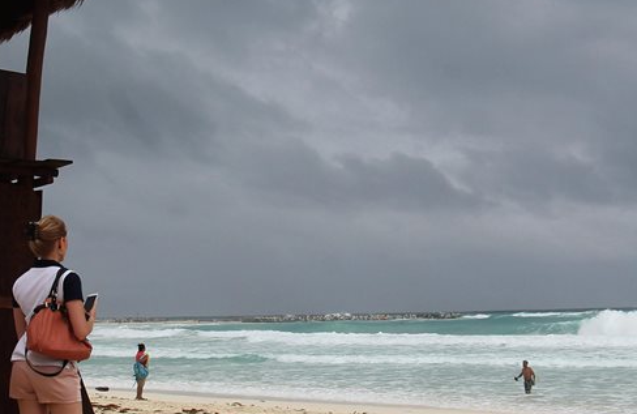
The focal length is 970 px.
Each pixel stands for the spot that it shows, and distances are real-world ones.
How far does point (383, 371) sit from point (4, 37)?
26029mm

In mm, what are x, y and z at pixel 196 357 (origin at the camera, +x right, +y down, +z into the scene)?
(-6005, 7382, 49089)

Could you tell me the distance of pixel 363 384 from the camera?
3029 centimetres

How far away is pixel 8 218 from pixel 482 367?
2777cm

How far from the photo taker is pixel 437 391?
26958 mm

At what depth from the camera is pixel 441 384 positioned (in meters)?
28.7

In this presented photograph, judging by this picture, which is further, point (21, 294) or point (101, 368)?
point (101, 368)

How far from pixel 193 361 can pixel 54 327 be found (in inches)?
1640

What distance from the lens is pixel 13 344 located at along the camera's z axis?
8.27 metres

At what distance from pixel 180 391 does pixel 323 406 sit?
728cm

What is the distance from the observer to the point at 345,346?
5202 cm

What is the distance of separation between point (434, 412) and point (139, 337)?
5745cm

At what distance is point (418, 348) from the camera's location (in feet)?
157

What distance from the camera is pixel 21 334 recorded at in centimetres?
524

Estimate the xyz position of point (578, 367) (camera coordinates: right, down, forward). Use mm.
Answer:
(8764, 5365, 32753)

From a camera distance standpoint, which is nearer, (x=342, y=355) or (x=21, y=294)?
(x=21, y=294)

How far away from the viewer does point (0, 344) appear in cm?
812

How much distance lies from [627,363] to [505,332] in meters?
33.8

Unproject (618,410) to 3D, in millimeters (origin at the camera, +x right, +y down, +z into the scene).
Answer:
(6507, 4396, 21176)

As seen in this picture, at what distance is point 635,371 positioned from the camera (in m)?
30.1
